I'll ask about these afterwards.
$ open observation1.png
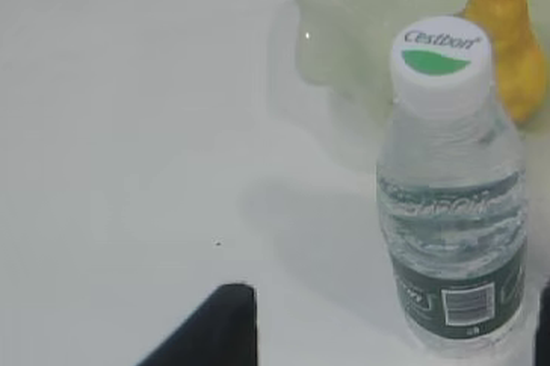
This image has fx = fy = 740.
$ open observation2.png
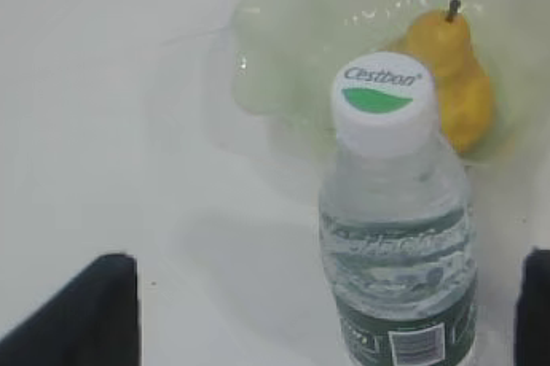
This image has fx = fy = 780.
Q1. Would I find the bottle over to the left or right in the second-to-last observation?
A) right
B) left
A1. A

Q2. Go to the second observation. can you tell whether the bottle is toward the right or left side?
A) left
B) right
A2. B

